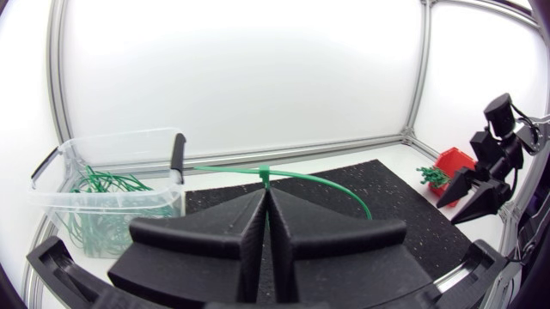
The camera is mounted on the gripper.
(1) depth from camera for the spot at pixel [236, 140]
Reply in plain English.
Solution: Seen from the camera, the spot at pixel [236, 140] lies at a depth of 549 mm.
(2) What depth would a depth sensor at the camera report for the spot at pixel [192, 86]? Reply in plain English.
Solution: In this image, the depth of the spot at pixel [192, 86] is roughly 443 mm.
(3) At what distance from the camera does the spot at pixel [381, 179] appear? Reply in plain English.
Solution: The image puts the spot at pixel [381, 179] at a depth of 498 mm.
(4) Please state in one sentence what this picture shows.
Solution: A black two-fingered gripper holds a green cable tie above a dark speckled mat, with a clear plastic bin of green ties on the left, and a red container and another black gripper on the right.
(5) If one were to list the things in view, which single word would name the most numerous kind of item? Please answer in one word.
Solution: Ties
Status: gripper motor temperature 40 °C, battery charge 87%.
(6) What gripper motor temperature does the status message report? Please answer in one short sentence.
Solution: The reported gripper motor temperature is 40 °C.
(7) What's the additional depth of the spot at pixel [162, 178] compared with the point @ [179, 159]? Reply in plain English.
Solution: Subtracting the depth of the point @ [179, 159] from that of the spot at pixel [162, 178] gives 224 mm.
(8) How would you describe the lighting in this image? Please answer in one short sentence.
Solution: The lighting is bright, and the white panels appear nearly overexposed.
